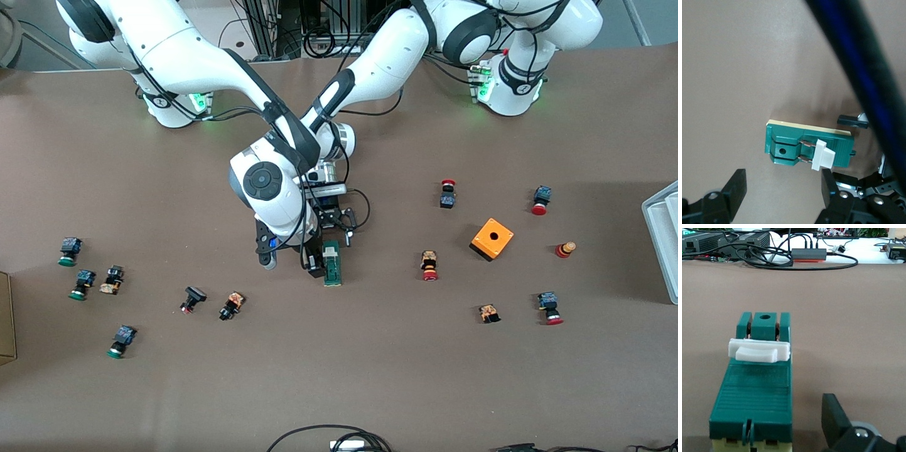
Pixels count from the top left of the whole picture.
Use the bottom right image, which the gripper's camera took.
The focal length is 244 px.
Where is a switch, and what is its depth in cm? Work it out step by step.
Position in the image: (756, 384)
Edges: (720, 386), (791, 386)
Span in the image = 791 - 720 = 71 px
Real span ≈ 4.3 cm
Distance from the camera = focal length · real span / span in the image = 244 · 4.3 / 71 = 14.8 cm
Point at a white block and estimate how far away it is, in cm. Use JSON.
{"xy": [758, 349], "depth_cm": 15.0}
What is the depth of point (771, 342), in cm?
15.4
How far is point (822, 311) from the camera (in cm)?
33.1
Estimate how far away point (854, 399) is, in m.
0.176
